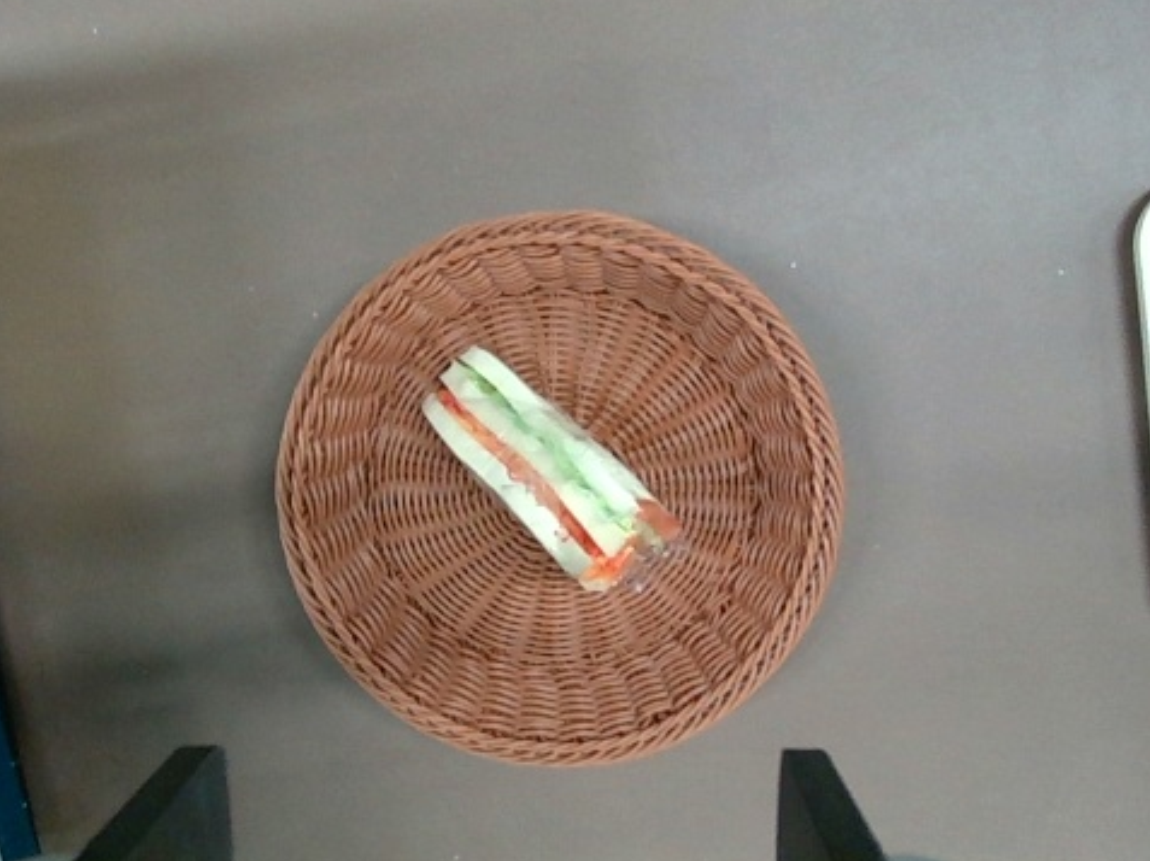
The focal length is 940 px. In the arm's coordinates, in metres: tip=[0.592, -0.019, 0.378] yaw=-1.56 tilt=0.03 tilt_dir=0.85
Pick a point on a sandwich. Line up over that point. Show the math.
Sandwich: at (546, 471)
Going straight down, the gripper lands at: (564, 483)
Offset right in the image ~ -0.010 m
Offset up in the image ~ 0.005 m
Image right, in the arm's axes = (cos(yaw), sin(yaw)) = (cos(-1.56), sin(-1.56)) = (0.011, -1.000)
Image up, in the arm's axes = (-sin(yaw), cos(yaw)) = (1.000, 0.011)
Move = offset right * image right + offset up * image up = -0.010 * (0.011, -1.000) + 0.005 * (1.000, 0.011) = (0.005, 0.010) m
Target = tip + move = (0.592, -0.019) + (0.005, 0.010) = (0.597, -0.009) m
Distance to move = sqrt(0.005**2 + 0.010**2) = 0.011 m
Lined up before moving (within 0.02 m)? 0.011 < 0.02, so yes
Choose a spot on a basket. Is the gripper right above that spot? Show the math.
Basket: at (358, 596)
Going straight down, the gripper lands at: (564, 483)
Offset right in the image ~ -0.118 m
Offset up in the image ~ -0.072 m
Image right, in the arm's axes = (cos(yaw), sin(yaw)) = (cos(-1.56), sin(-1.56)) = (0.011, -1.000)
Image up, in the arm's axes = (-sin(yaw), cos(yaw)) = (1.000, 0.011)
Move = offset right * image right + offset up * image up = -0.118 * (0.011, -1.000) + (-0.072) * (1.000, 0.011) = (-0.073, 0.117) m
Target = tip + move = (0.592, -0.019) + (-0.073, 0.117) = (0.519, 0.098) m
Distance to move = sqrt((-0.073)**2 + 0.117**2) = 0.138 m
Lined up (within 0.02 m)? 0.138 >= 0.02, so no
